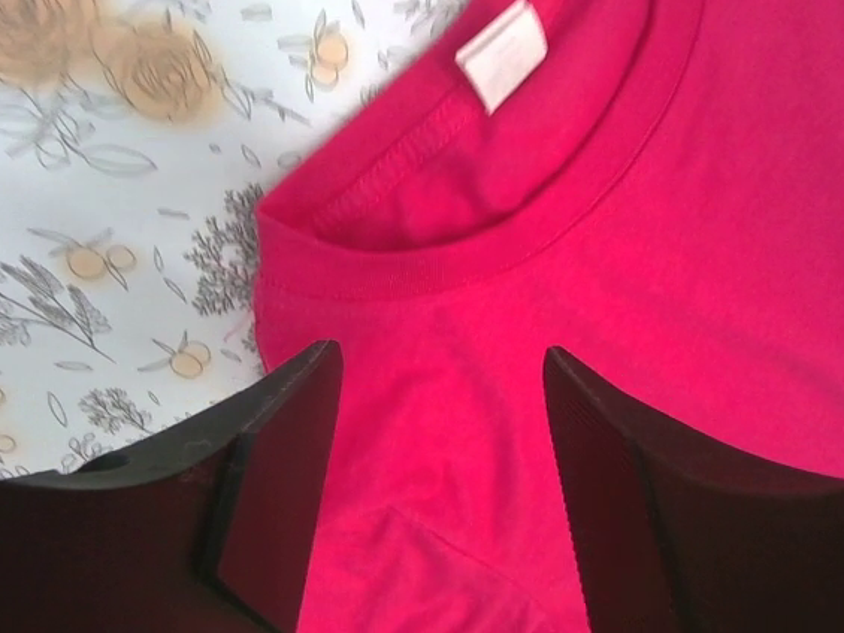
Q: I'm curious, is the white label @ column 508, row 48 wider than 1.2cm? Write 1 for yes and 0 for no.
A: 1
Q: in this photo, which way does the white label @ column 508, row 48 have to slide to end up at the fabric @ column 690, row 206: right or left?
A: Right.
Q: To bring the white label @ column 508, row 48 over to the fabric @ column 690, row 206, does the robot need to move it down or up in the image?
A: Down.
